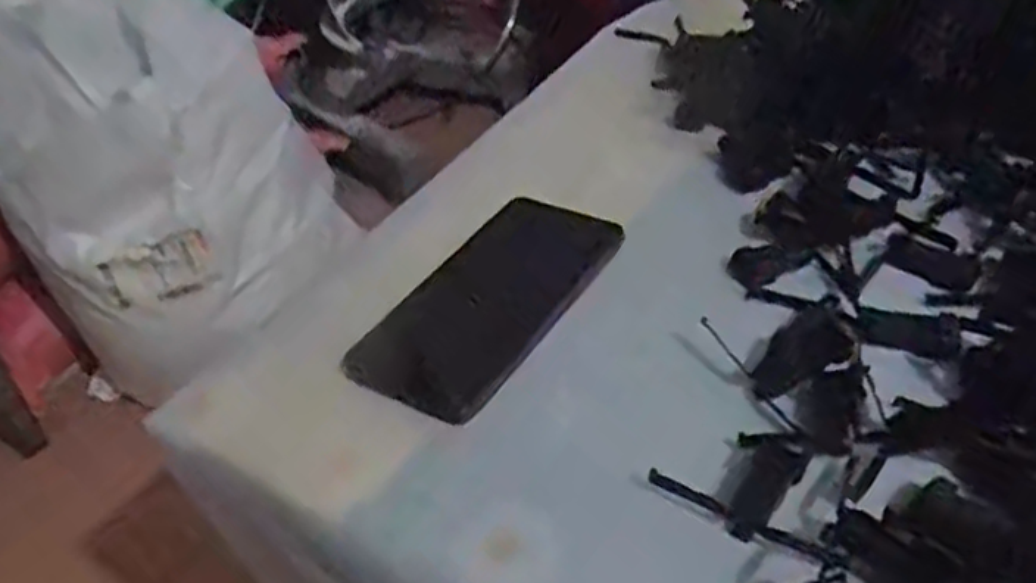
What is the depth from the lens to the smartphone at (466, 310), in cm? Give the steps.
Edges: (581, 212), (394, 400)
True span parallel to the image plane ~ 14.4 cm
Span in the image = sqrt((581 - 394)**2 + (400 - 212)**2) = 265 px
Focal length ~ 910 px
Depth = focal length * true span / span in the image = 910 * 14.4 / 265 = 49.4 cm
